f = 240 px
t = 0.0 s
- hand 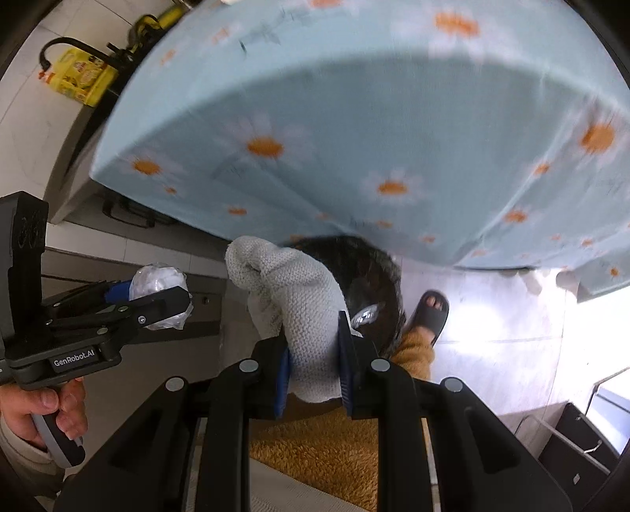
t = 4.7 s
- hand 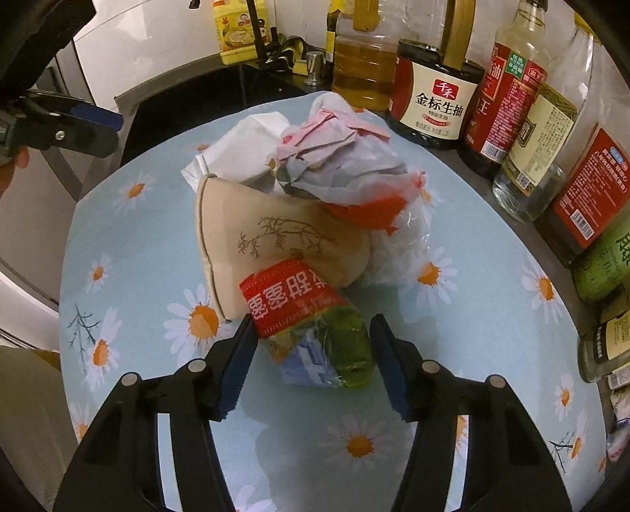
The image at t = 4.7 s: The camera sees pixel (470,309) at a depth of 13.6 cm.
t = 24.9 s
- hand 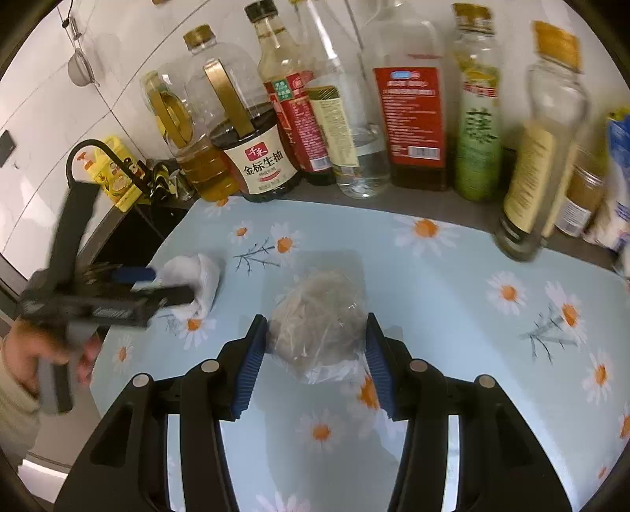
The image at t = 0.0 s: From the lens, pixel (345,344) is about 8.9 cm away.
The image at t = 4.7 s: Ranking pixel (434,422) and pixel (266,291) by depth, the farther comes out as pixel (266,291).
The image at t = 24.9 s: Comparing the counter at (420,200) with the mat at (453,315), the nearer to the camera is the mat.
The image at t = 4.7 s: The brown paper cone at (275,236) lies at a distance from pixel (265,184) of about 7.2 cm.
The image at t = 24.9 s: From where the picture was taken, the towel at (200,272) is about 22.0 cm away.
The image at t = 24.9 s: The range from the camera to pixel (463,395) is 6.1 cm.
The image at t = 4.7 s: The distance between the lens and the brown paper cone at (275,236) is 10.3 cm.
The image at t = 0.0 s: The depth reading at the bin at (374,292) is 41.9 cm.
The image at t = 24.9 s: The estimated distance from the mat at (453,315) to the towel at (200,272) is 22.9 cm.
